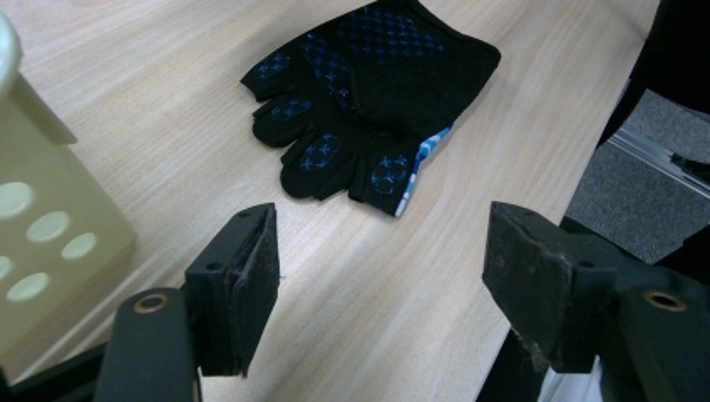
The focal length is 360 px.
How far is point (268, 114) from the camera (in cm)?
15.7
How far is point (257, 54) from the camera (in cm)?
17.9
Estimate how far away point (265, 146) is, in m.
0.155
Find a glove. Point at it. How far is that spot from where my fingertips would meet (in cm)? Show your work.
Where the fingertips would meet: pixel (386, 225), depth: about 11.4 cm
Glove: pixel (370, 82), depth: about 16.5 cm
Forward = object depth - fingertip depth = 16.5 - 11.4 = 5.1 cm
Right of the fingertips: about -0.2 cm
Down from the fingertips: about -6.1 cm
Distance = sqrt(forward^2 + right^2 + down^2) = sqrt(5.1^2 + (-0.2)^2 + (-6.1)^2) = 8.0 cm
